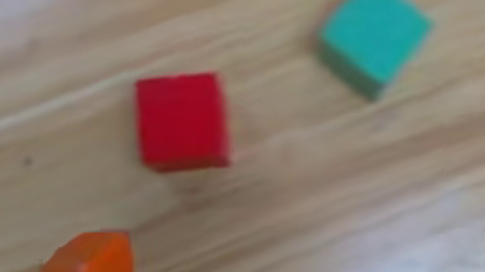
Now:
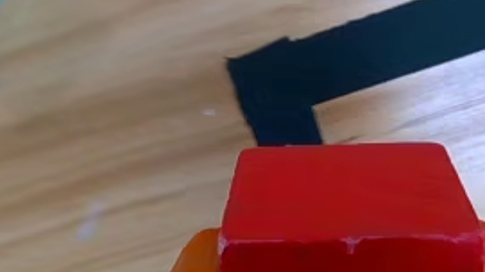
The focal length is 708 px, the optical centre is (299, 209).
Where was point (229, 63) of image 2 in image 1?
out of view
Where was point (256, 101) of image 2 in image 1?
out of view
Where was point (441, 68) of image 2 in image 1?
out of view
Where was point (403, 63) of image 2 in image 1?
out of view
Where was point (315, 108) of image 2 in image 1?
out of view
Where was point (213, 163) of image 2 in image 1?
out of view
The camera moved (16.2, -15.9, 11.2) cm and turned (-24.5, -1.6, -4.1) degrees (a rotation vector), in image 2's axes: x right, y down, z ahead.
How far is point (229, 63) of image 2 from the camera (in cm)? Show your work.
Same point in image 1: out of view, so can't triangulate
Estimated depth ≈ 20.7 cm
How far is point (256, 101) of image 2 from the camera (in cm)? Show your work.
Same point in image 1: out of view, so can't triangulate
Estimated depth ≈ 21.1 cm
